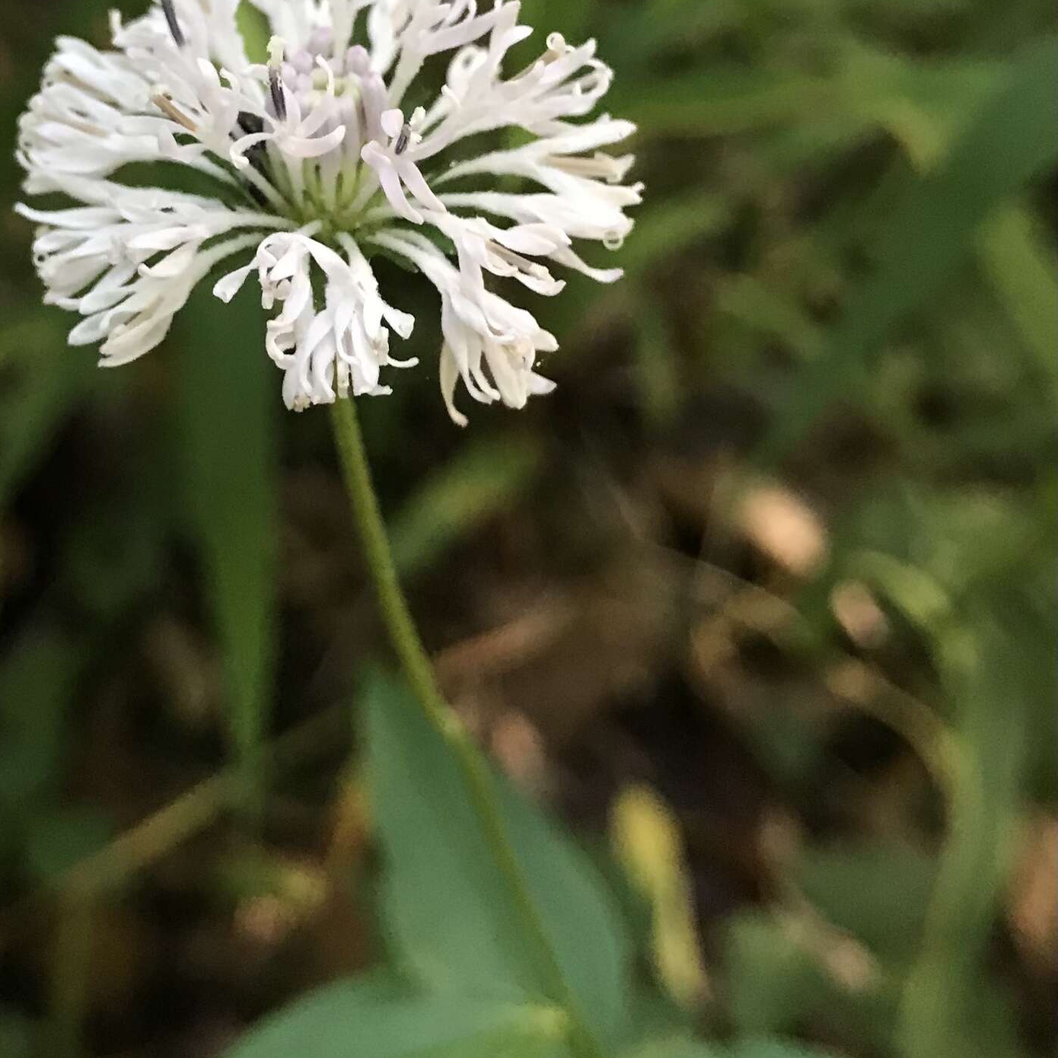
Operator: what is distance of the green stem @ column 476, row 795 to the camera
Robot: ~10.1 centimetres
